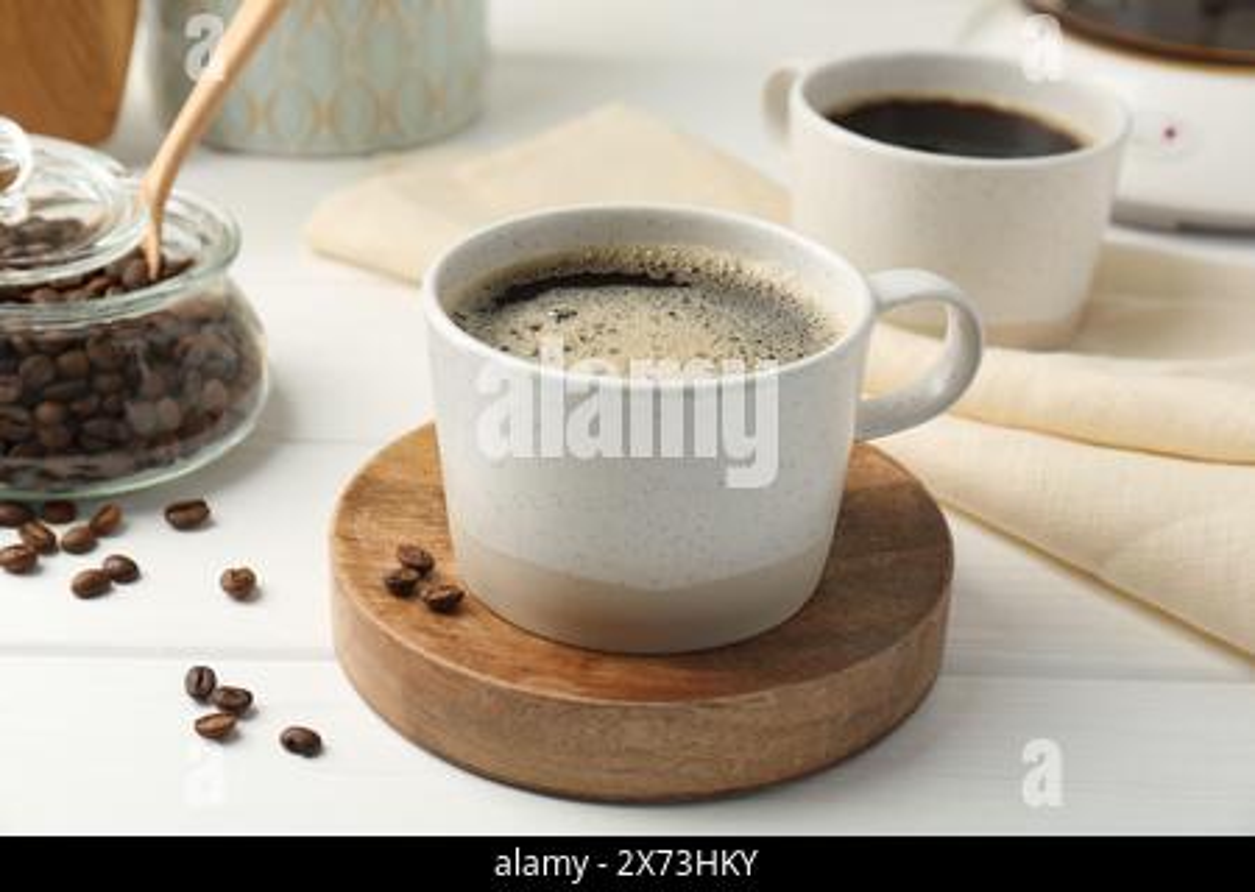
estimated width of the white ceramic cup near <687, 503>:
9.2 centimetres
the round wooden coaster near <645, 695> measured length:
12.3 centimetres
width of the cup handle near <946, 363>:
2.5 centimetres
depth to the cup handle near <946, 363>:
69.1 centimetres
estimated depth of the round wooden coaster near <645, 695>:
64.0 centimetres
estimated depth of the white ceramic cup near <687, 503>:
63.8 centimetres
